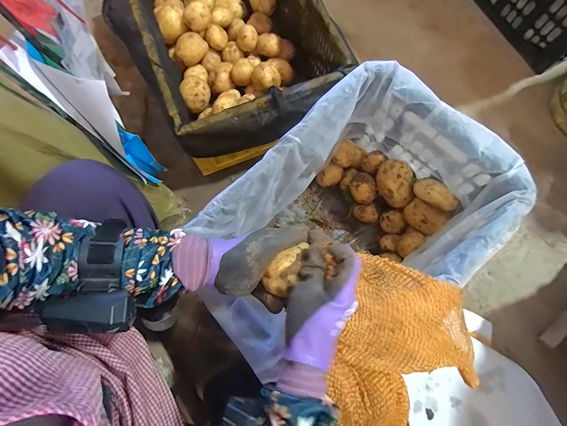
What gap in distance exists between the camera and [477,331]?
695 millimetres

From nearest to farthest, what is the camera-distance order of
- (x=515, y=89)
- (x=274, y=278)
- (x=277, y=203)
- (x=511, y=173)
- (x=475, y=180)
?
(x=274, y=278) → (x=511, y=173) → (x=475, y=180) → (x=277, y=203) → (x=515, y=89)

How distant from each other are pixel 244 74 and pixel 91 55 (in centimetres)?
35.6

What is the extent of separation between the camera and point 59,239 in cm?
26.7

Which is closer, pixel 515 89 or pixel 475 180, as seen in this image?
pixel 475 180

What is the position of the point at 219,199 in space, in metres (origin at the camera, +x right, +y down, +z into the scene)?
(-0.102, -0.021, 0.474)

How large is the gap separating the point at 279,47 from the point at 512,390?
93.9 centimetres

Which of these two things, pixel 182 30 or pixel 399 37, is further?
pixel 399 37

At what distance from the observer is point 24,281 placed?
0.26 meters

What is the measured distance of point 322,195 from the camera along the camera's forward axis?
765 millimetres

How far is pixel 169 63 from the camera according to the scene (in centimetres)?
73.2

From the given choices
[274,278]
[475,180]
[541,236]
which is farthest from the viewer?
[541,236]

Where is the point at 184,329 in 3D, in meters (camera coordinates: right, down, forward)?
(-0.229, 0.271, 0.694)

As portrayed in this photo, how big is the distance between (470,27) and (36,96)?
112.0 centimetres

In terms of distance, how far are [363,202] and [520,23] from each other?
0.72 metres

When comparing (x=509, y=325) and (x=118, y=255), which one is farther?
(x=509, y=325)

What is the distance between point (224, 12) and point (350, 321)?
83.9cm

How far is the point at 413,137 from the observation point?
58.8cm

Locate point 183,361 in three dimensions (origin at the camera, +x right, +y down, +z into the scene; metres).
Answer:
(-0.224, 0.331, 0.667)

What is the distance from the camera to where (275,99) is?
60.3cm

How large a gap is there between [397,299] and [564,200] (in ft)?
2.29

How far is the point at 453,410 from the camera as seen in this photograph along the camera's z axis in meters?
0.60

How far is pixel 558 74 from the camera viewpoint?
2.807ft
